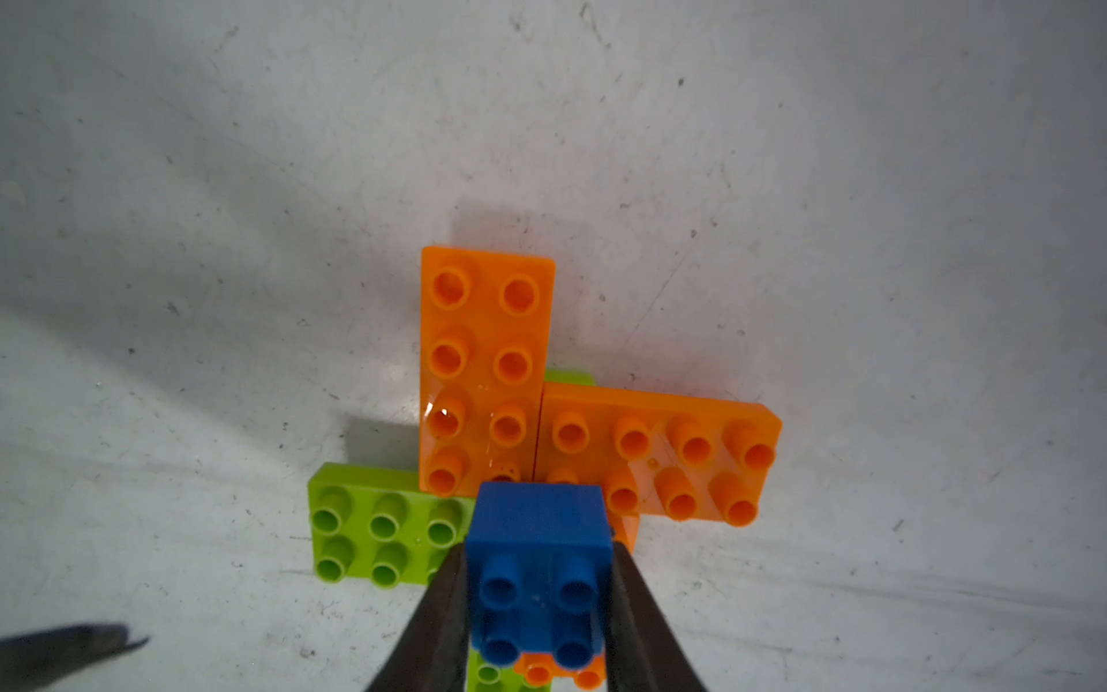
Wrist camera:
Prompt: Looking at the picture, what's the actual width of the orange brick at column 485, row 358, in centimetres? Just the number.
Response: 3.1

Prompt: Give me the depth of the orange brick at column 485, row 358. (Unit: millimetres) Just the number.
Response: 97

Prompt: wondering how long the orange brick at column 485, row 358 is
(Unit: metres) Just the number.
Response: 0.061

